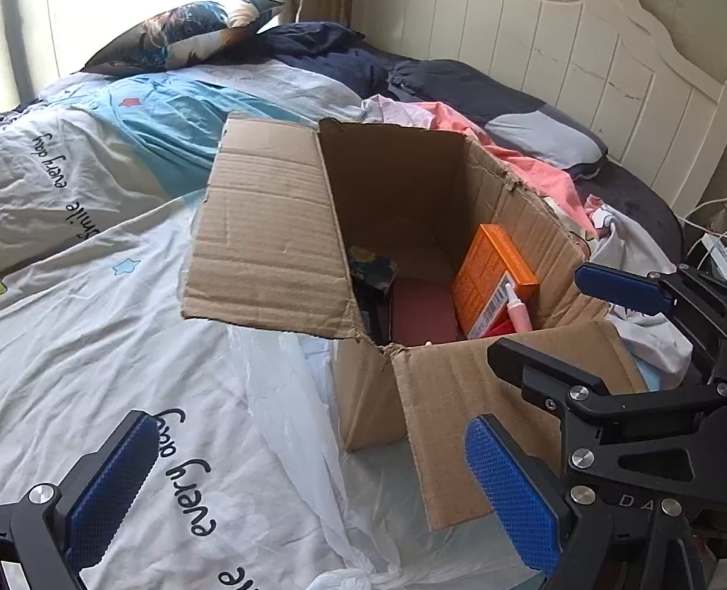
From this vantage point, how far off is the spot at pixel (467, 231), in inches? 15.6 in
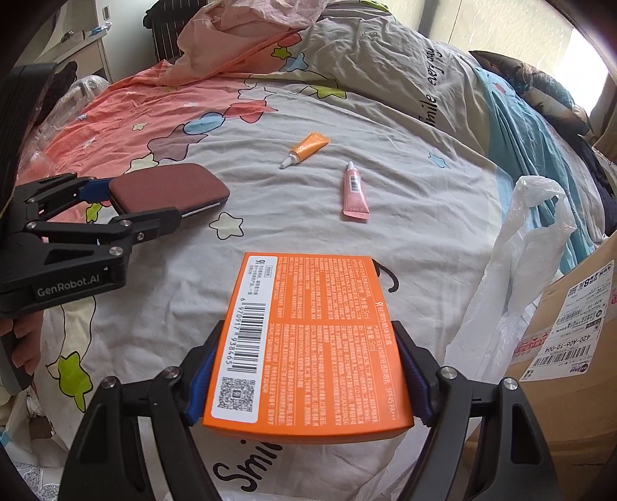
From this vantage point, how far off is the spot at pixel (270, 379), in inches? 3.1 in
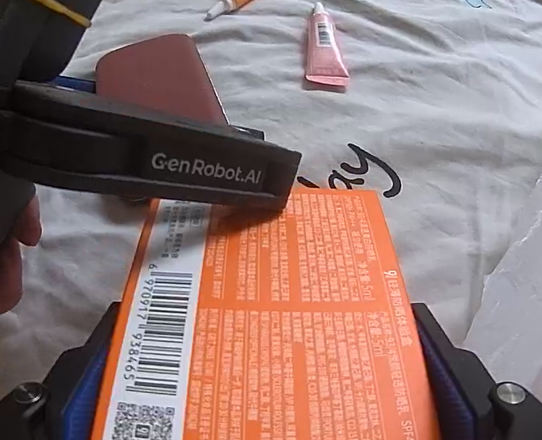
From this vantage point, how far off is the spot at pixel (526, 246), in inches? 6.4 in
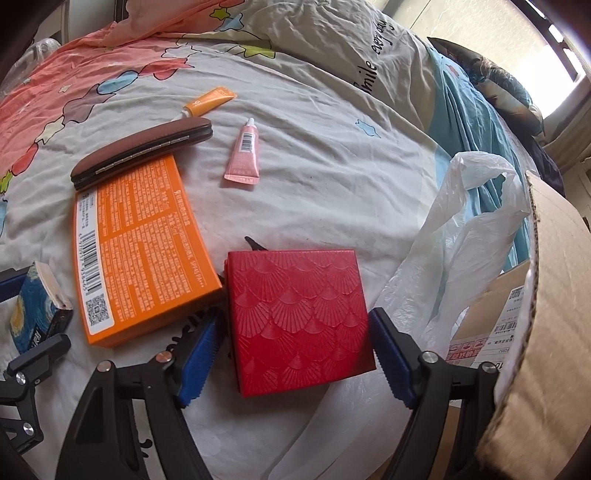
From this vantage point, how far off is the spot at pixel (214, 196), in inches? 5.6 in
